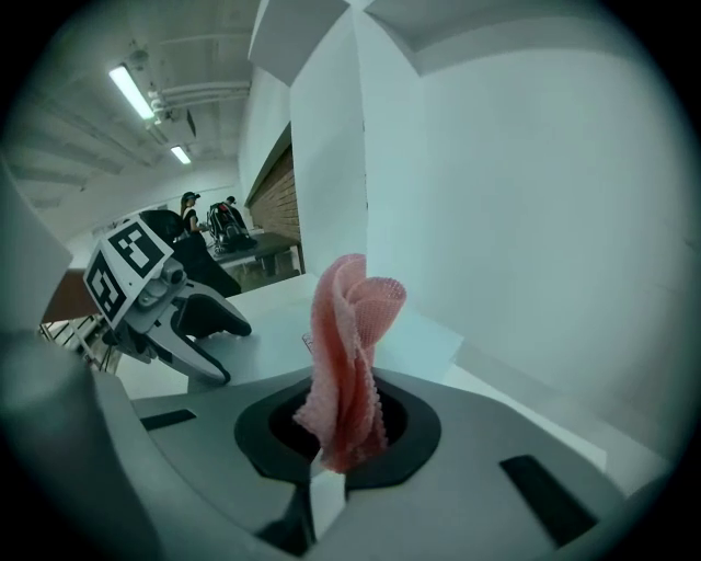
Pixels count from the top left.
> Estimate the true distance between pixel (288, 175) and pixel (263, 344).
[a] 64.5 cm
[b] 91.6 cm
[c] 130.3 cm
c
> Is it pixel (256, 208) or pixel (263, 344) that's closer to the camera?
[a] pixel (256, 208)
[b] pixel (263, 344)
b
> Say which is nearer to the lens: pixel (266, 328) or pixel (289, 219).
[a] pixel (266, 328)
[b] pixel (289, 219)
a
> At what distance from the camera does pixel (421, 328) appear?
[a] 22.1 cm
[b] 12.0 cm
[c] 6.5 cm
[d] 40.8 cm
a
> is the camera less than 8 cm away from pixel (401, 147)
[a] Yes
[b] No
b
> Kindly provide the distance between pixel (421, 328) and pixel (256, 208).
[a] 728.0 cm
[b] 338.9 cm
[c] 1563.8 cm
b
